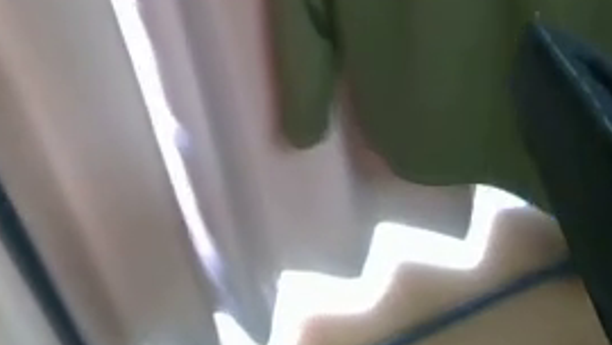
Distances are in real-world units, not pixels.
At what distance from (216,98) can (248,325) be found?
410 mm

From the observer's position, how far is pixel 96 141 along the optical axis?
77.8 cm

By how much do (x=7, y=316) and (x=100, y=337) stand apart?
194 millimetres

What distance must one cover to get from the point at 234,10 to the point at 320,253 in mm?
458

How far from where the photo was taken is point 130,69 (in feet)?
2.291

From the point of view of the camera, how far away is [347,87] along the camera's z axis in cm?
84.8

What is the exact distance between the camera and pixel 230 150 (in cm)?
86.0

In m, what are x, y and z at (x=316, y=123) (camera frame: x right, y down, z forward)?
(0.009, -0.056, 0.835)

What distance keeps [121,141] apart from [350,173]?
0.331 m

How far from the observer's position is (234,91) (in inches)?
32.91

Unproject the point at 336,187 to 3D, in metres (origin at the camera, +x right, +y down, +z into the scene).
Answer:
(0.036, 0.016, 0.998)

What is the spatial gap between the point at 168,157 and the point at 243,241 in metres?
0.201

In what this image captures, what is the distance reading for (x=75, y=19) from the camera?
65.0cm

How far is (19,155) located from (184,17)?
249mm

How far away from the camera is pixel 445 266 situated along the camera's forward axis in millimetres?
1195

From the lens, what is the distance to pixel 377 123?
31.29 inches

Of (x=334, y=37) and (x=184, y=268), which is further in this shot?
(x=184, y=268)

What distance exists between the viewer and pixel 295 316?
3.807ft

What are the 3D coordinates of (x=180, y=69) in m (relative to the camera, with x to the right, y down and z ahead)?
(-0.124, -0.102, 0.713)

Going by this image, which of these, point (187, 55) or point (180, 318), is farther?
point (180, 318)

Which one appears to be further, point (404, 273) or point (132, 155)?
point (404, 273)
